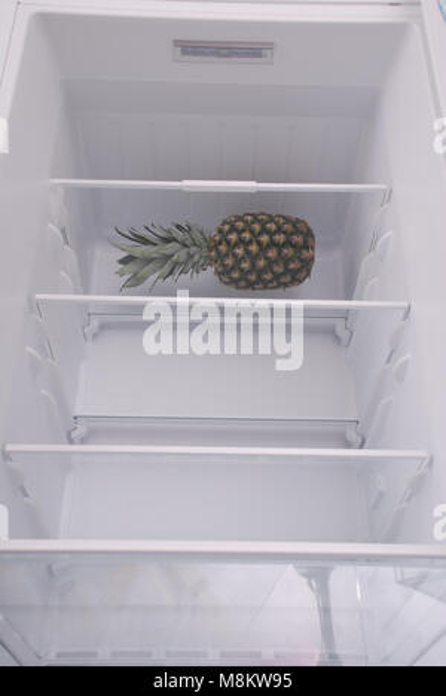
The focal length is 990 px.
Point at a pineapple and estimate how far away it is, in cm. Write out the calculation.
Position in the image: (223, 252)
Endpoints: (119, 261), (314, 250)
Size in pixels = sqrt((314 - 119)^2 + (261 - 250)^2) = 195 px
Real size: about 26.1 cm
Depth = focal length * real size / size in pixels = 990 * 26.1 / 195 = 132.5 cm
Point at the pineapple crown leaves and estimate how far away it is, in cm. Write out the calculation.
Position in the image: (162, 253)
Endpoints: (118, 262), (208, 244)
Size in pixels = sqrt((208 - 118)^2 + (262 - 244)^2) = 92 px
Real size: about 12.6 cm
Depth = focal length * real size / size in pixels = 990 * 12.6 / 92 = 135.6 cm
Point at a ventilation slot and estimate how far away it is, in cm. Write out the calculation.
Position in the image: (223, 52)
Endpoints: (174, 51), (272, 52)
Size in pixels = sqrt((272 - 174)^2 + (52 - 51)^2) = 98 px
Real size: about 12.2 cm
Depth = focal length * real size / size in pixels = 990 * 12.2 / 98 = 123.2 cm
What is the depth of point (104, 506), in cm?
128.0
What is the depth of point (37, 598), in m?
0.993
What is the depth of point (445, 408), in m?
1.069
